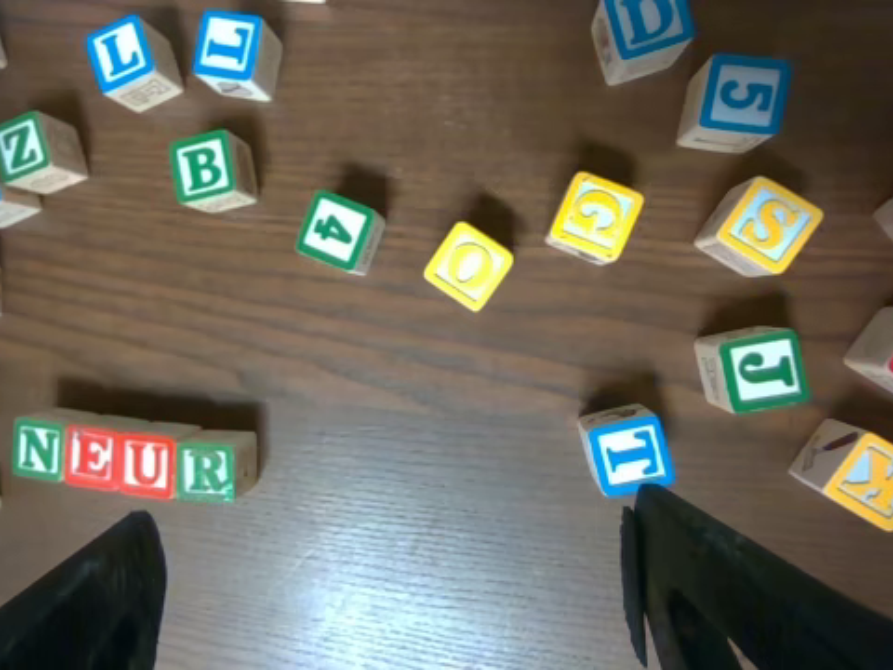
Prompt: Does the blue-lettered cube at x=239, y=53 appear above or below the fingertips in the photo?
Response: above

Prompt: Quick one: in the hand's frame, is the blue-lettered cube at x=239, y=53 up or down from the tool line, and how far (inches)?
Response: up 2.9 in

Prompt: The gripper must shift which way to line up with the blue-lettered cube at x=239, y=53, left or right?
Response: left

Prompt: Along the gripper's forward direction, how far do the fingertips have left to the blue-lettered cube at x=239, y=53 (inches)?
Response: approximately 9.2 in

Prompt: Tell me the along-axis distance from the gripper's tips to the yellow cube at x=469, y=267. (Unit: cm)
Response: approximately 18.0 cm

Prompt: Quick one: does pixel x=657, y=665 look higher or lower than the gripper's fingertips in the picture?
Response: lower

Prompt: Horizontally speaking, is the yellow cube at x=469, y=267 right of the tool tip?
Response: yes

